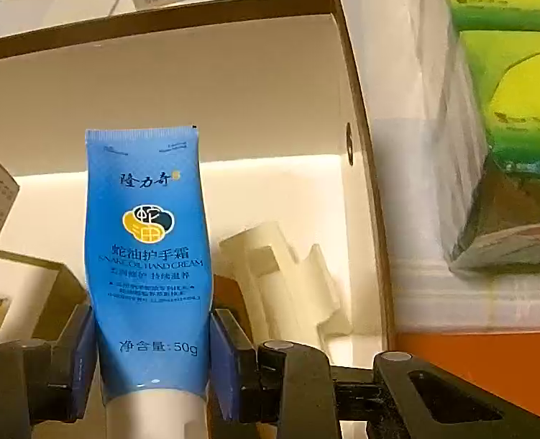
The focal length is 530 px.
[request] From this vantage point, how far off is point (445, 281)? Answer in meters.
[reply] 0.277 meters
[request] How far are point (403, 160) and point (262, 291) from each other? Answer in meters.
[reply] 0.128 meters
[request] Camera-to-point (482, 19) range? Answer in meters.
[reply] 0.242 meters
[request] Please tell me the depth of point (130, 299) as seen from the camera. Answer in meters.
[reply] 0.144 meters
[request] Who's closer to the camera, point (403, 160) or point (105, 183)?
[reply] point (105, 183)
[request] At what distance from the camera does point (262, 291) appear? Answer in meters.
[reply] 0.255 meters
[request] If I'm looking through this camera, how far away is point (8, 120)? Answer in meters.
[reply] 0.293 meters
